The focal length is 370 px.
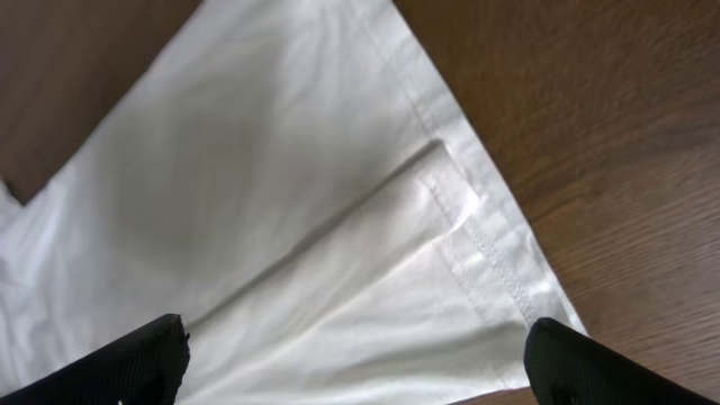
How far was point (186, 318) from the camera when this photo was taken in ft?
0.94

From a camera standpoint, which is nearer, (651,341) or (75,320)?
(651,341)

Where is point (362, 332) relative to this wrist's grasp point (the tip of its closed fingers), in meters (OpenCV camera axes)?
(0.004, 0.046, 0.129)

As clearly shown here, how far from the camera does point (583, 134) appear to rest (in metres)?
0.17

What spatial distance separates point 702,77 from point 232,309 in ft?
0.96

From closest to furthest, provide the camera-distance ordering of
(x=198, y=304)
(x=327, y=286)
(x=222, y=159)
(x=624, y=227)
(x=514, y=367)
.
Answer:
1. (x=624, y=227)
2. (x=514, y=367)
3. (x=327, y=286)
4. (x=222, y=159)
5. (x=198, y=304)

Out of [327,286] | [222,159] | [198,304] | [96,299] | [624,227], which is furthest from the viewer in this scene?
[96,299]

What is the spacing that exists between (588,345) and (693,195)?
0.13m

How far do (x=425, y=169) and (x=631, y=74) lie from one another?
0.328ft

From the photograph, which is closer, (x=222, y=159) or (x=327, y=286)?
(x=327, y=286)

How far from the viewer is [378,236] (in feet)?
0.70

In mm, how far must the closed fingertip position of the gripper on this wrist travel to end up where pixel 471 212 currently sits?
117

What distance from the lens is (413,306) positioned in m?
0.21

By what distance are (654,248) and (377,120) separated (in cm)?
14.6

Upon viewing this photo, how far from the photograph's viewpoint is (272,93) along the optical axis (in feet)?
0.77

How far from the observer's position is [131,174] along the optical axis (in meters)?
0.30

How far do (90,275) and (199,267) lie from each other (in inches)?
5.48

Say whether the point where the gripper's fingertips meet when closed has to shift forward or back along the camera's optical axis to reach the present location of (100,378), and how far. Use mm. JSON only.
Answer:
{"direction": "back", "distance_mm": 31}

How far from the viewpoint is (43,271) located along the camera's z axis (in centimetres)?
36.3

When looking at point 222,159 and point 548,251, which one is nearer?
point 548,251

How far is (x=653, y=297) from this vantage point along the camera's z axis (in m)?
0.16

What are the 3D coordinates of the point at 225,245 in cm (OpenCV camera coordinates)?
(-9.4, 3.2, 26.2)

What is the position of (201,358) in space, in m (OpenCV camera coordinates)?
(-0.121, 0.123, 0.284)

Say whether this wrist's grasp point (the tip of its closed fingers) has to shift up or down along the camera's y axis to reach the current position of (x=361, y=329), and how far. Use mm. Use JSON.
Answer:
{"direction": "down", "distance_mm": 44}

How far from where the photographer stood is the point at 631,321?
0.551 ft

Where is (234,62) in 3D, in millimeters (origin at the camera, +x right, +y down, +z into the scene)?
(-82, -93, 243)

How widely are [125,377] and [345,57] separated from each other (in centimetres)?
18.7
